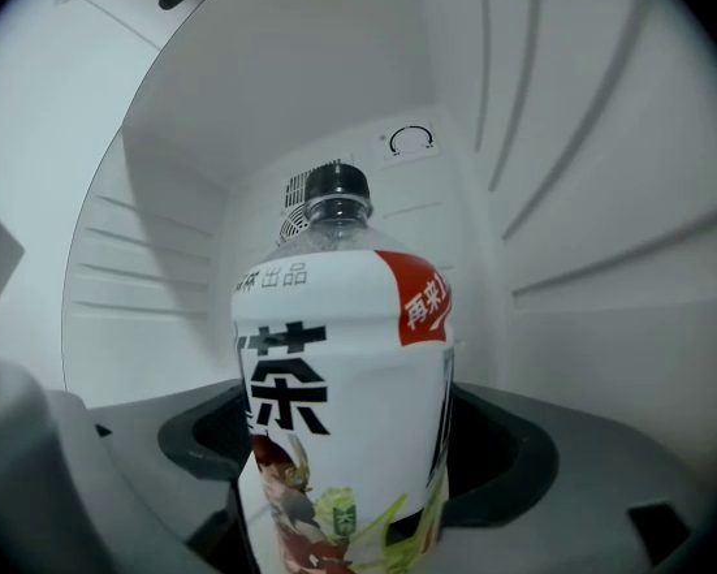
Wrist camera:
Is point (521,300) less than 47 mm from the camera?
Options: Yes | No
No
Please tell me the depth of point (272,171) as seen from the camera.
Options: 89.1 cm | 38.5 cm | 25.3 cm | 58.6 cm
25.3 cm
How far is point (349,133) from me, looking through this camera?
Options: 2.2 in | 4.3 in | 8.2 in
8.2 in
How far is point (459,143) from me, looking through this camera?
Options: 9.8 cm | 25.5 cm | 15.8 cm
15.8 cm
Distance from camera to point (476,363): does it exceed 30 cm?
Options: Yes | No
No
